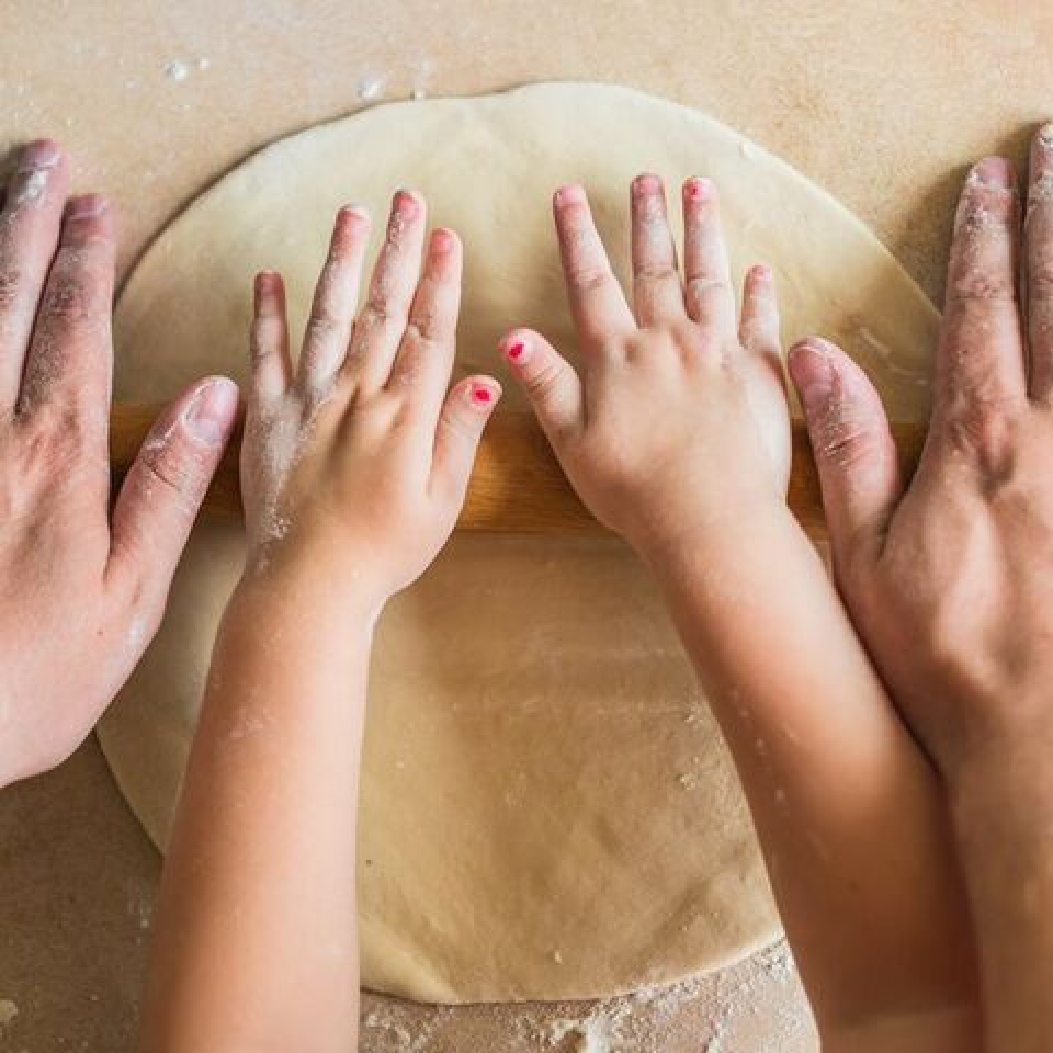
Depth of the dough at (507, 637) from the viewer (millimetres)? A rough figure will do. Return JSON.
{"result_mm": 669}
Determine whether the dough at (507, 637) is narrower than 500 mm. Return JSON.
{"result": true}
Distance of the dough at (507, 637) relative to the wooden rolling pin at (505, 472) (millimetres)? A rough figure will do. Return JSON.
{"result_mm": 58}
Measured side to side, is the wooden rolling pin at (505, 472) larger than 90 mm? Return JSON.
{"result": false}
